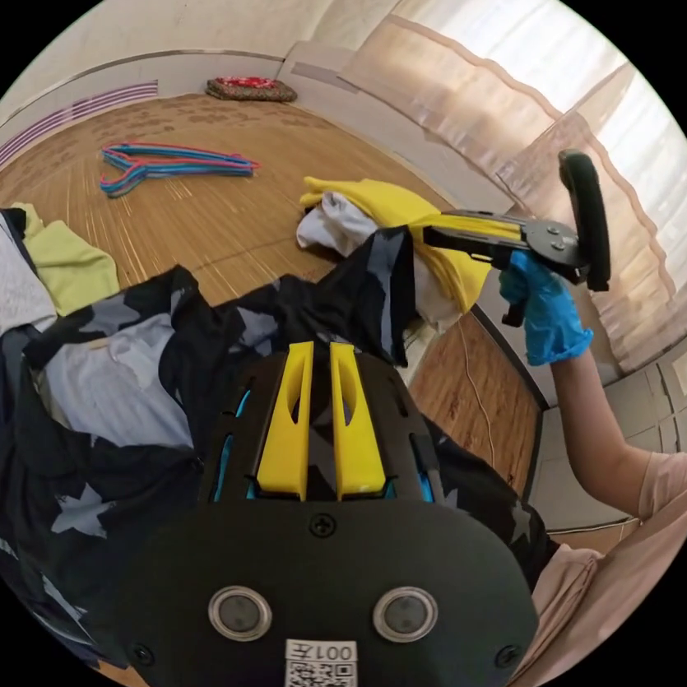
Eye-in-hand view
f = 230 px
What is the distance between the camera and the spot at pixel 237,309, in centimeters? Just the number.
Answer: 23
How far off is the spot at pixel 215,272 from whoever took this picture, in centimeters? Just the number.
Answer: 29
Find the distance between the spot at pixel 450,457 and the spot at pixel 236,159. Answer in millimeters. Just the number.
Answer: 734
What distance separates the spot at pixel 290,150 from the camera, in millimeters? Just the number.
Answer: 613
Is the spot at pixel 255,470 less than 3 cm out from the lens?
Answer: nope
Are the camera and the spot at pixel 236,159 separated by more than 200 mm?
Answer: yep
